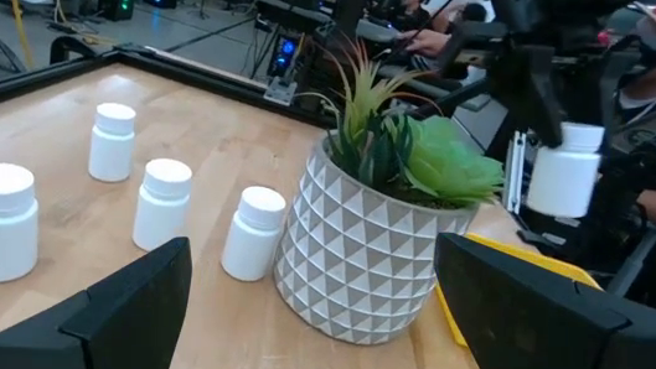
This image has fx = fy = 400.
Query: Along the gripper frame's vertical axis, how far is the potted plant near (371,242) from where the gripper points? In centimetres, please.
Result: The up/down offset of the potted plant near (371,242) from the tool axis, in the end effector's frame, is 7.4 cm down.
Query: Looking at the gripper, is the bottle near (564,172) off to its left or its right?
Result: For alignment with the bottle near (564,172), the direction of travel is right.
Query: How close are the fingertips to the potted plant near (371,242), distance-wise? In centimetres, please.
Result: The Euclidean distance from the gripper fingertips to the potted plant near (371,242) is 16.5 cm.
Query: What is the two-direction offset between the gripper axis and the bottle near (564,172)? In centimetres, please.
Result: The sideways and vertical offset from the gripper's axis to the bottle near (564,172) is 21.4 cm right and 4.6 cm down.
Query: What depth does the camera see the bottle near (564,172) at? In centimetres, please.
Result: The distance between the camera and the bottle near (564,172) comes out to 30.7 cm.
